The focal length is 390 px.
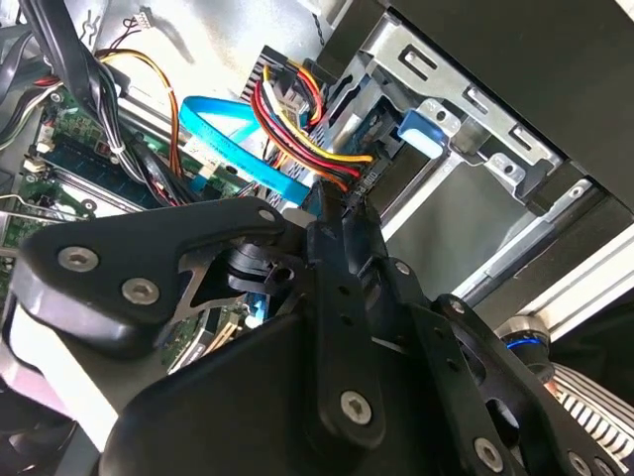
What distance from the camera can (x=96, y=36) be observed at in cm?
20.7

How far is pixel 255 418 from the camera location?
6.1cm

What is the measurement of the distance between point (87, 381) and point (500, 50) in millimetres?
127

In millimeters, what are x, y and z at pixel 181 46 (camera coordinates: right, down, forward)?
(-90, -129, 265)

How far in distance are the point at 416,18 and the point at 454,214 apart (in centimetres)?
14.6

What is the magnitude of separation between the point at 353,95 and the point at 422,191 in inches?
2.30

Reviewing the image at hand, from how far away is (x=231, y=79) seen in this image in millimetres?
278

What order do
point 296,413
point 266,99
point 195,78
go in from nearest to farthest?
point 296,413 → point 266,99 → point 195,78

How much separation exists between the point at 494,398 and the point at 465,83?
90 millimetres

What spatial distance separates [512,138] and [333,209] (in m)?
0.065

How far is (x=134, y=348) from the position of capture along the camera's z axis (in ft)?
0.216

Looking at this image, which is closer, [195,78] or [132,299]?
[132,299]

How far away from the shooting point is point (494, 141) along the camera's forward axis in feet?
0.482

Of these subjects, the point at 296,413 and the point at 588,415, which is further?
the point at 588,415

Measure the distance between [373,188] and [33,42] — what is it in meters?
0.207

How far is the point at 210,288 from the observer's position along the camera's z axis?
103 millimetres

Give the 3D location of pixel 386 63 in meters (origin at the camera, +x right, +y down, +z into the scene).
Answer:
(0.021, -0.051, 0.116)

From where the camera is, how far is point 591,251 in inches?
5.97

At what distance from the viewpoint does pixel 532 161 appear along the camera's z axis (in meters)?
0.136

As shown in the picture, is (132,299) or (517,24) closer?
(132,299)

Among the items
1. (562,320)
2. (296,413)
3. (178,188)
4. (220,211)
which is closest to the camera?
(296,413)

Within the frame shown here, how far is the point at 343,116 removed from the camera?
16.1 cm

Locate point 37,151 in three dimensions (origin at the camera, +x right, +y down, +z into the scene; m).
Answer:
(-0.189, -0.058, 0.265)
